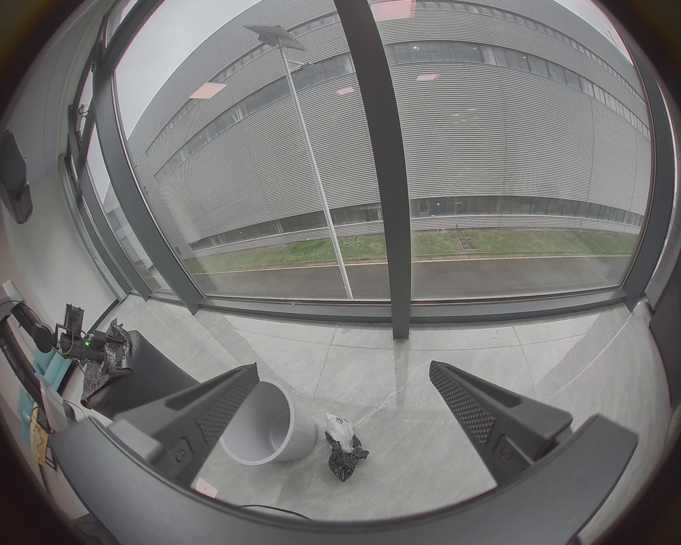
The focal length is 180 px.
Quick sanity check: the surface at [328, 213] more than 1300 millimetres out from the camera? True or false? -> false
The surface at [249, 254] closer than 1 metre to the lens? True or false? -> true
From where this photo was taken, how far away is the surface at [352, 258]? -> 73.8 centimetres from the camera.
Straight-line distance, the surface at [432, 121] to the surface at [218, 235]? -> I'd say 100.9 centimetres.
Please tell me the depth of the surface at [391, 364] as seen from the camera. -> Roughly 62.4 centimetres from the viewpoint.
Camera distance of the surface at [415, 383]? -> The surface at [415, 383] sits about 54.3 centimetres away.
